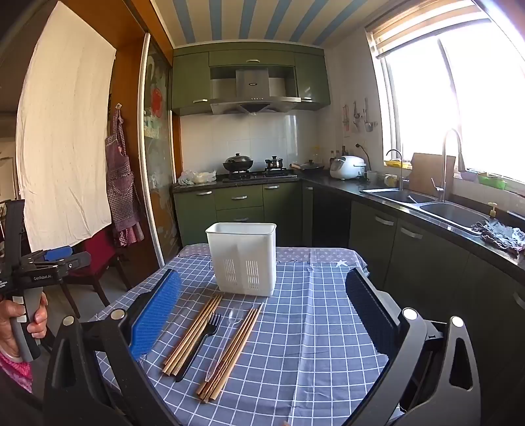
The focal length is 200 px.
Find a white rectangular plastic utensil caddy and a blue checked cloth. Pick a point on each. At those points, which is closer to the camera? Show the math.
White rectangular plastic utensil caddy: pixel (241, 249), depth ≈ 40.7 cm
Blue checked cloth: pixel (308, 363), depth ≈ 25.4 cm
Comparison: 25.4 < 40.7
Answer: blue checked cloth
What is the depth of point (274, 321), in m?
0.36
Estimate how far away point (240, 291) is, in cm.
44.9
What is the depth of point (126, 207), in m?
1.21
